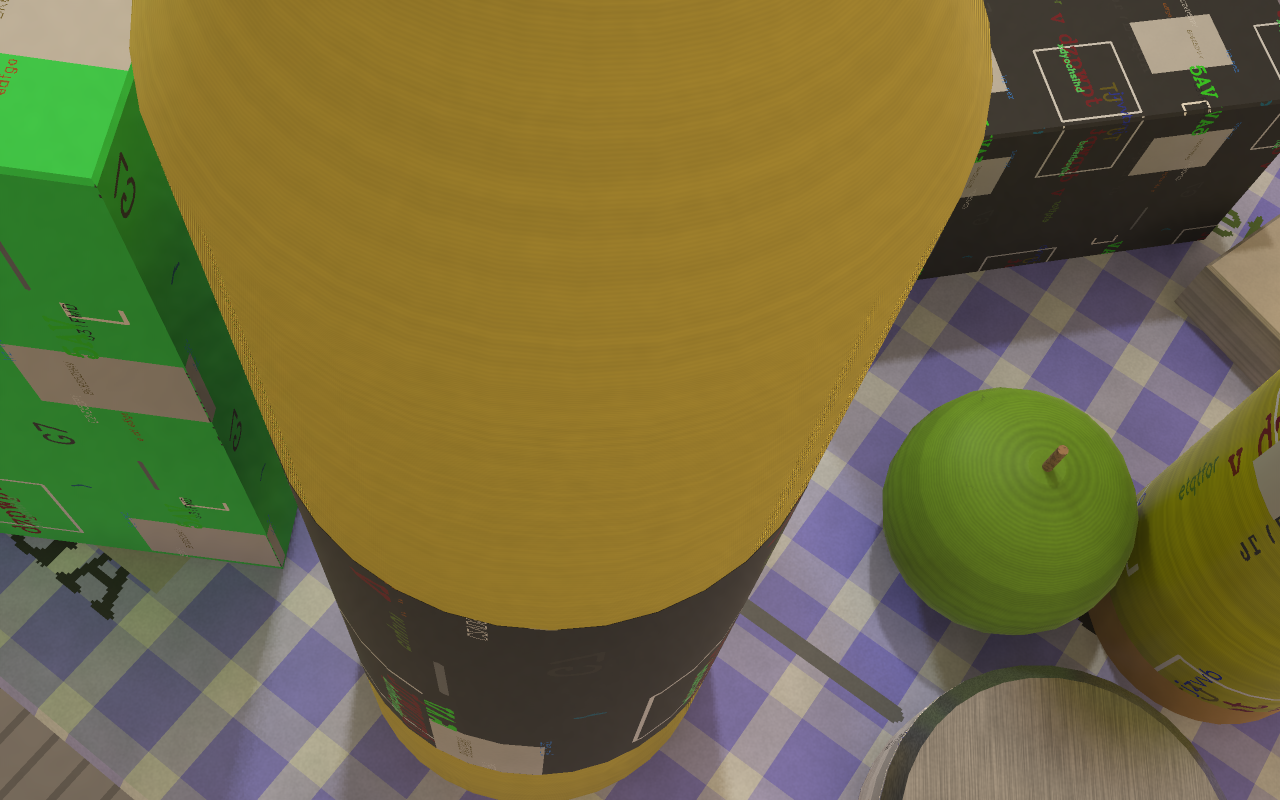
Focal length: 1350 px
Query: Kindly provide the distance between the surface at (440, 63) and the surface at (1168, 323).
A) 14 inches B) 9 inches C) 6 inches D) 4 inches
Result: A) 14 inches
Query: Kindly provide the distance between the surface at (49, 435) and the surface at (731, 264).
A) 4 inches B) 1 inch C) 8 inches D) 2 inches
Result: C) 8 inches
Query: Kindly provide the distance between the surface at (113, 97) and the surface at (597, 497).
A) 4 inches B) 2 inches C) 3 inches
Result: A) 4 inches
